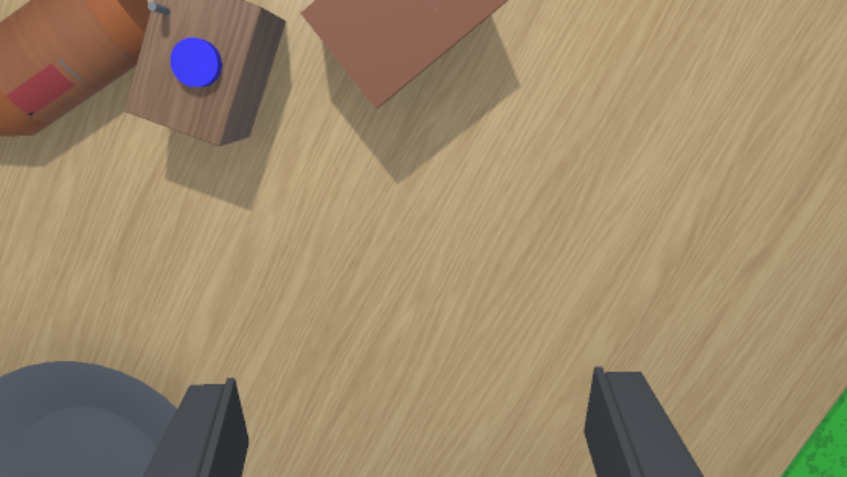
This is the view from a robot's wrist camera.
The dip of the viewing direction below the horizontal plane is 78 deg.
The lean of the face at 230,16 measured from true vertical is 90 deg.
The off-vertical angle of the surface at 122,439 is 90 deg.
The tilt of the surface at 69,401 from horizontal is 22 deg.
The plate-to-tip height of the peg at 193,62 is 1 cm.
